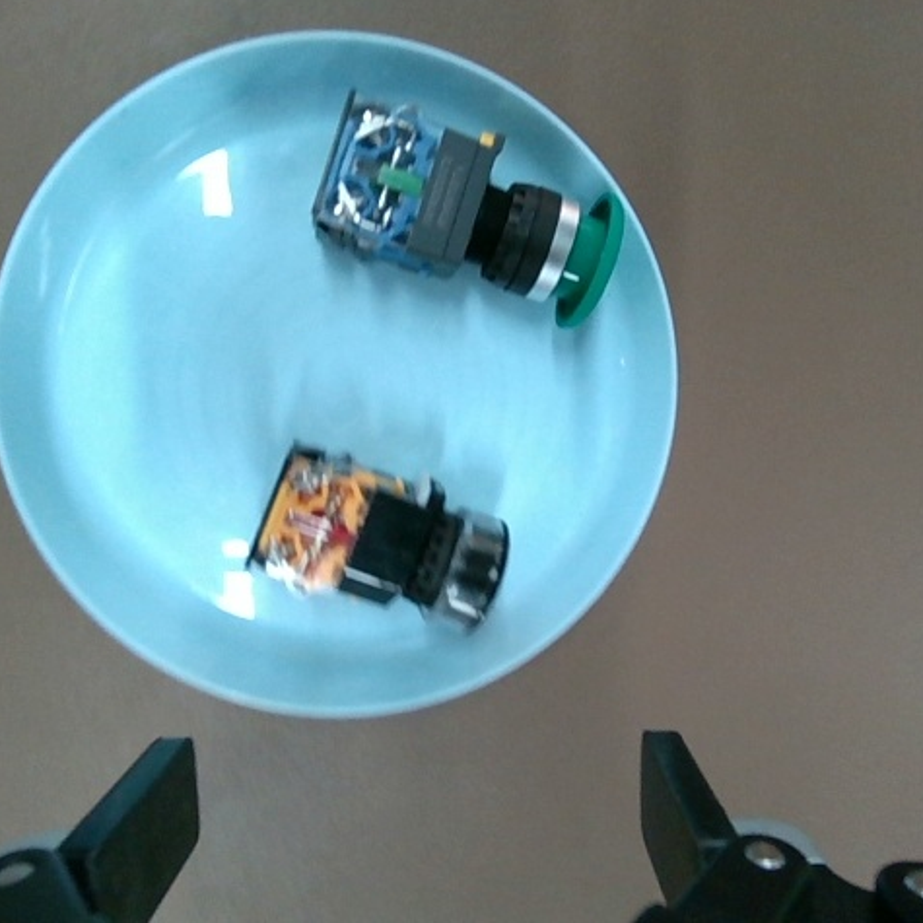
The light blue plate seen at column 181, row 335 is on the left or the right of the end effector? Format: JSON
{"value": "left"}

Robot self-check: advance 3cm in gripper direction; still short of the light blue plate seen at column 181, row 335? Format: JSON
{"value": true}

